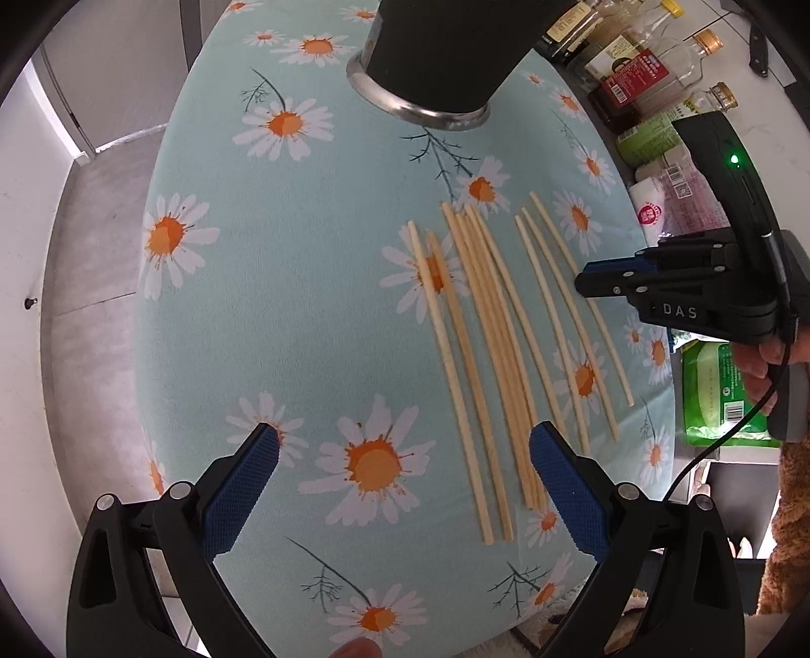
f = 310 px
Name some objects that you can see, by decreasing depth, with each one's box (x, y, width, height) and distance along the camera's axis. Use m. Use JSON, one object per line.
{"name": "white plastic tube", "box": [629, 178, 36, 68], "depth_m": 0.241}
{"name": "wooden chopstick", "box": [466, 205, 79, 305], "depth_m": 0.175}

